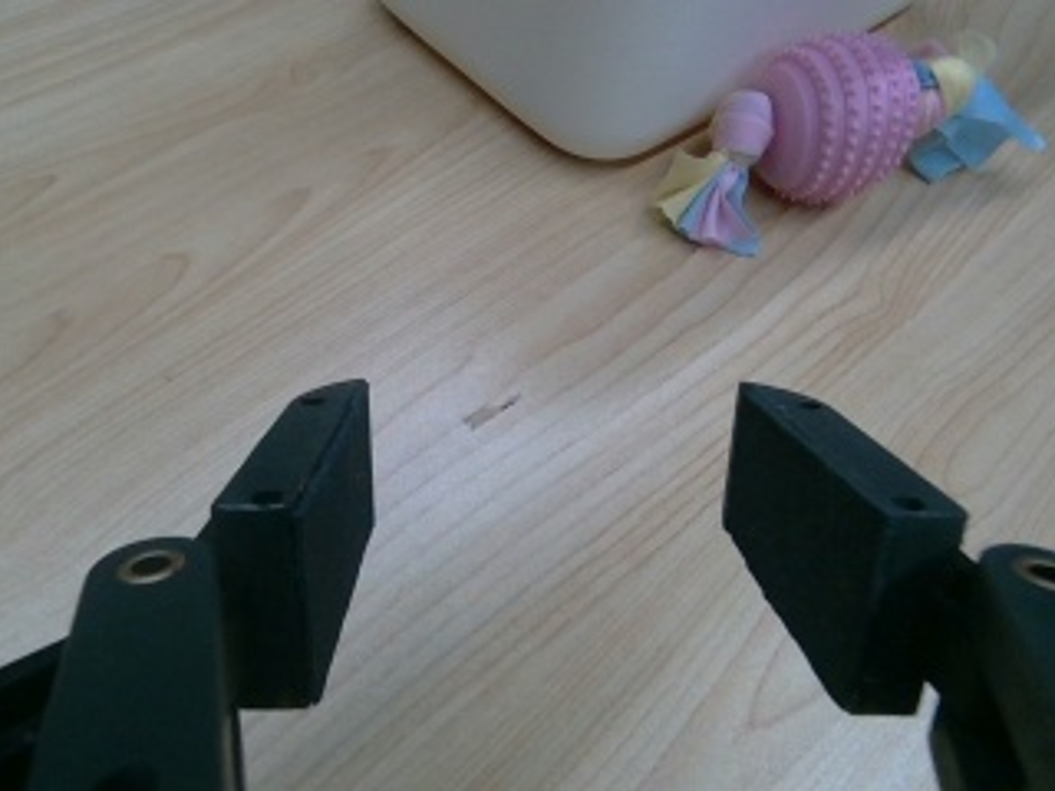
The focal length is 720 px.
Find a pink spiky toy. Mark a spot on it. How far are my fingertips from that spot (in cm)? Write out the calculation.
Where the fingertips would meet: at (542, 443), depth ≈ 11.4 cm
Pink spiky toy: at (848, 107), depth ≈ 23.1 cm
Ahead = object depth − fingertip depth = 23.1 − 11.4 = 11.7 cm
Right of the fingertips ≈ 11.0 cm
Down from the fingertips ≈ -10.2 cm
Straight-line distance = √(ahead² + right² + down²) = √(11.7² + 11.0² + (-10.2)²) = 19.0 cm
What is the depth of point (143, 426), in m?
0.210
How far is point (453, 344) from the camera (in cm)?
23.2
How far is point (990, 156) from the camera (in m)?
0.296
